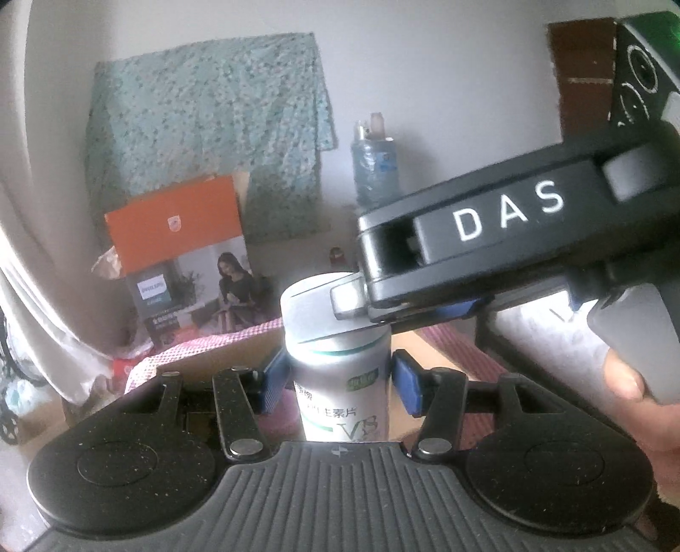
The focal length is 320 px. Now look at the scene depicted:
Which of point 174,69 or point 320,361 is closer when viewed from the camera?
point 320,361

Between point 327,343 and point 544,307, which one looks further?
point 544,307

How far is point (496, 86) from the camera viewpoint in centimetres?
172.6

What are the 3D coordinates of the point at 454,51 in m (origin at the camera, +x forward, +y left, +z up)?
(1.549, -0.721, 1.461)

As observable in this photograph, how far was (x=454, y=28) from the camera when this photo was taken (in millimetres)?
1495

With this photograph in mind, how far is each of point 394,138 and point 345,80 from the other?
0.422 m

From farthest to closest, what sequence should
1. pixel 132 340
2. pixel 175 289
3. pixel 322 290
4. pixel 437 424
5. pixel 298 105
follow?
pixel 298 105 > pixel 132 340 > pixel 175 289 > pixel 322 290 > pixel 437 424

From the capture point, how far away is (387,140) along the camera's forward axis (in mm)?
1398

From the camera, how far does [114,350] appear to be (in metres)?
1.004

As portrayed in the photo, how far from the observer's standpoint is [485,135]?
5.963ft

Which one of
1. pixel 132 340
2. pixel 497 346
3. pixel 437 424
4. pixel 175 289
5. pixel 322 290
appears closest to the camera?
pixel 437 424

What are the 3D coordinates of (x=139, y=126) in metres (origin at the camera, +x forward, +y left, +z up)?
(1.145, 0.939, 0.722)

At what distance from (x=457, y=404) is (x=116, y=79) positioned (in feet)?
5.716

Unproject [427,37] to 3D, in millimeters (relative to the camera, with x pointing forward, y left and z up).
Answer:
(1467, -528, 1482)

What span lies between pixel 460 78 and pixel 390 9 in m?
0.618

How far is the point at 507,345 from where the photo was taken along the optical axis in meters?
0.689

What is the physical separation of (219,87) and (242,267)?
3.073 feet

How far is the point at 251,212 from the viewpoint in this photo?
4.978 feet

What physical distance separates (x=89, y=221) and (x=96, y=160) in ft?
0.988

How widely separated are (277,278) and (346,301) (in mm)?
1577

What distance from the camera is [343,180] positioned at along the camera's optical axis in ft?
5.334

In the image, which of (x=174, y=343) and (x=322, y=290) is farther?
(x=174, y=343)

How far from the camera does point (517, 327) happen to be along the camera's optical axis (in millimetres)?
650
